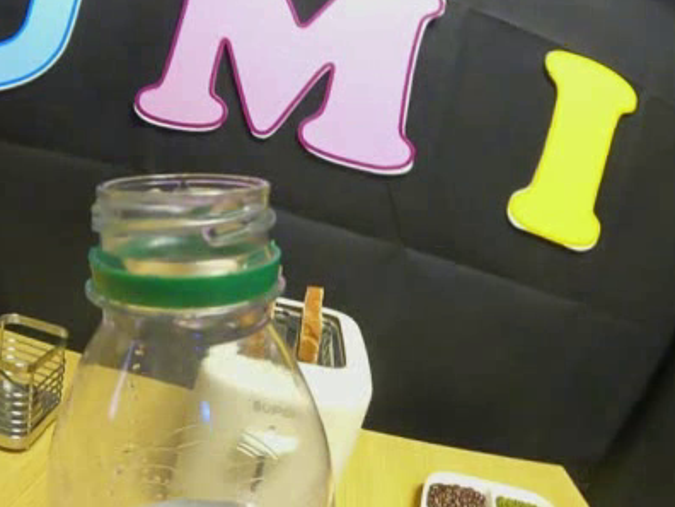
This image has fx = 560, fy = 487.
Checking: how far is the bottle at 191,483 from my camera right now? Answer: ~3.3 in
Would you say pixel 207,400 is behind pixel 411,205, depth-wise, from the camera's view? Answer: No
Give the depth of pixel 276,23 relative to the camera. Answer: ~25.1 in
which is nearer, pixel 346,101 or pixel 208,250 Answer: Pixel 208,250
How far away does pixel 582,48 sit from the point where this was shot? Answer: ~27.4 in
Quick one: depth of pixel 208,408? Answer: ~3.4 in
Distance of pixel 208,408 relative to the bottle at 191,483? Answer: ~0.6 in
